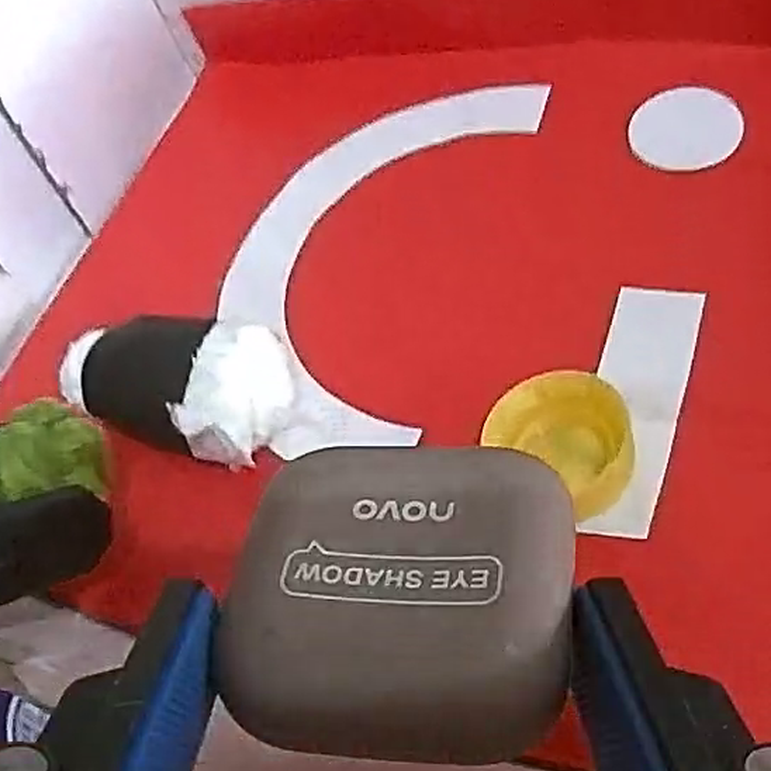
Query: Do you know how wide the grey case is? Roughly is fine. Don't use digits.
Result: forty-five millimetres
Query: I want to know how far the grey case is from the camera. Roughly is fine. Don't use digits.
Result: one hundred twelve millimetres
